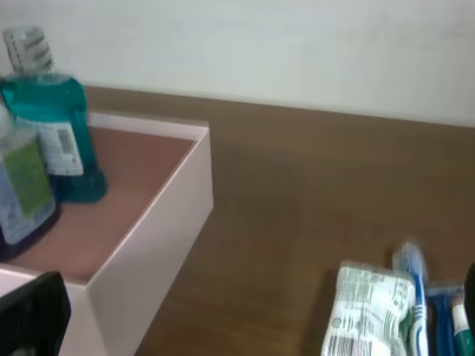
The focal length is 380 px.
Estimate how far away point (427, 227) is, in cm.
37.4
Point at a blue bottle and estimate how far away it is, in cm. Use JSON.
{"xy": [44, 94], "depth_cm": 32.5}
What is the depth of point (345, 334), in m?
0.235
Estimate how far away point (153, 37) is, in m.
0.629
